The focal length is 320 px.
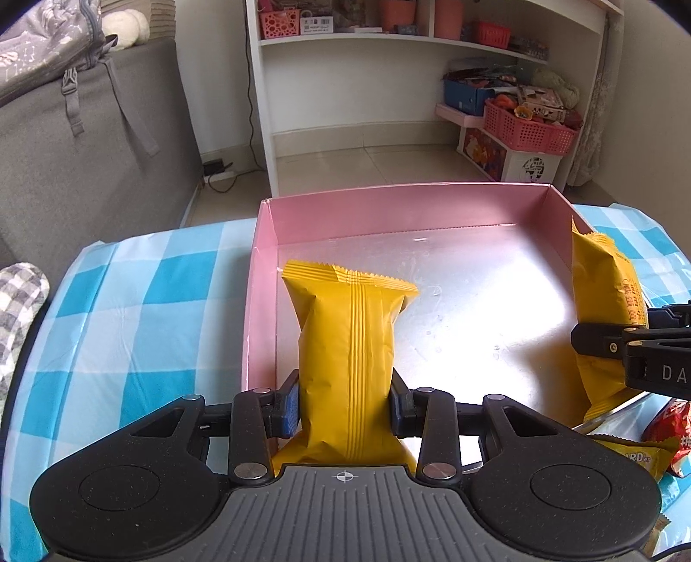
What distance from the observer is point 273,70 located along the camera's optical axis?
83.4cm

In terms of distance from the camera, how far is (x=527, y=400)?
0.537 feet

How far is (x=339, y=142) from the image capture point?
1.085m

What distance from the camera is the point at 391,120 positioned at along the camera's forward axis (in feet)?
3.508

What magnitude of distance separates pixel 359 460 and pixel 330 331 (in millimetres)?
53

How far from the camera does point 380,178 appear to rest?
0.961m

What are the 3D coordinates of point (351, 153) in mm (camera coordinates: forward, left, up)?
(1075, -20, 521)

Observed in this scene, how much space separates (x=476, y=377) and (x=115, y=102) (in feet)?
2.105

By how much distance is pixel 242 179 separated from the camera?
0.974m

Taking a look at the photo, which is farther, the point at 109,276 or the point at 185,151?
the point at 185,151

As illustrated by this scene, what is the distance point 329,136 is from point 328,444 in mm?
1150

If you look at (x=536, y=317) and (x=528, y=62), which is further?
(x=528, y=62)

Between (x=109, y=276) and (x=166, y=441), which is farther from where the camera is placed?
(x=109, y=276)

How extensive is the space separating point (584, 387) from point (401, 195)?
192 millimetres

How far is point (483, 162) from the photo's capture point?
984 millimetres

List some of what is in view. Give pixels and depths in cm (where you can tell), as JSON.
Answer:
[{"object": "grey sofa", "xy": [87, 151], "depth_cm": 31.7}, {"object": "yellow snack packet", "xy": [350, 346], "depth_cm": 12.8}, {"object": "pink box", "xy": [264, 260]}]

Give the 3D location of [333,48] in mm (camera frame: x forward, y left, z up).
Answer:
(816, 42, 813)

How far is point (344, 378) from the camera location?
0.121 m
